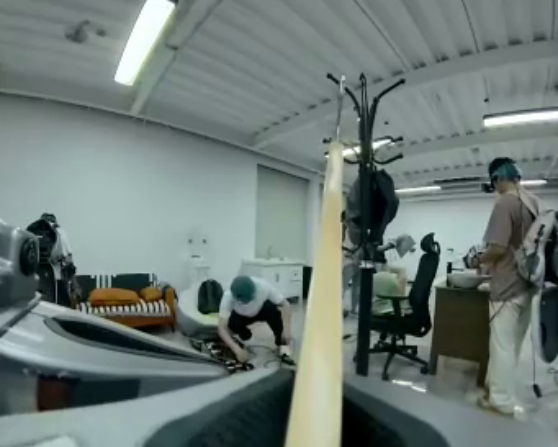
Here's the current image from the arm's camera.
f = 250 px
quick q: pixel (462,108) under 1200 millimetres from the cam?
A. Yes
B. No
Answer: B. No
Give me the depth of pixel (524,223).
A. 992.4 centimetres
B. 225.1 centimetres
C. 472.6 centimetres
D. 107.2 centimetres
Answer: D. 107.2 centimetres
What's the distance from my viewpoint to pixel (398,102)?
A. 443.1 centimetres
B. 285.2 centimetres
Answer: B. 285.2 centimetres
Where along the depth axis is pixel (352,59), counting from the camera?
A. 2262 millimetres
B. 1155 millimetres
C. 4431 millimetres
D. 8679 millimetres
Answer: A. 2262 millimetres
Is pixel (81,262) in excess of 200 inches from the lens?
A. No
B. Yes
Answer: A. No
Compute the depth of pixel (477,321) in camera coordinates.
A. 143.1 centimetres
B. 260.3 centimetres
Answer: A. 143.1 centimetres
